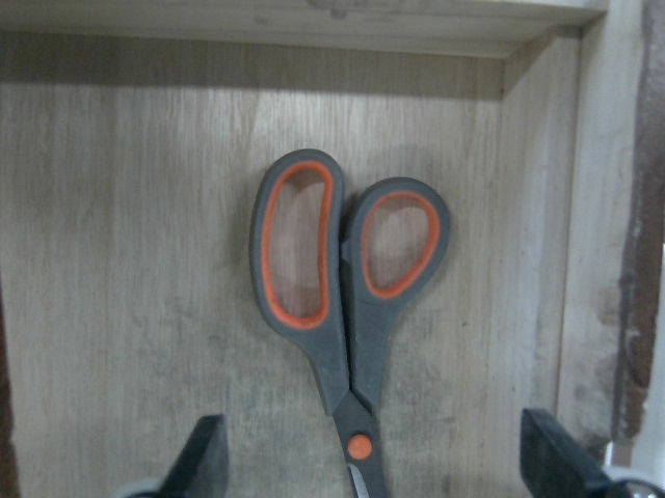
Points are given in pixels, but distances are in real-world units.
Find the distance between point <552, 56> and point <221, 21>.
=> ~11.4 cm
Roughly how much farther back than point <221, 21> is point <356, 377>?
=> ~2.7 cm
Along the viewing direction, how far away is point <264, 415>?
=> ~19.8 cm
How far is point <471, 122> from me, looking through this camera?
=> ~19.7 cm
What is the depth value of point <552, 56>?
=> ~16.6 cm
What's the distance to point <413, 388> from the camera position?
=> ~20.4 cm
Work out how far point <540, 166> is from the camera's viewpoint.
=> ~17.4 cm
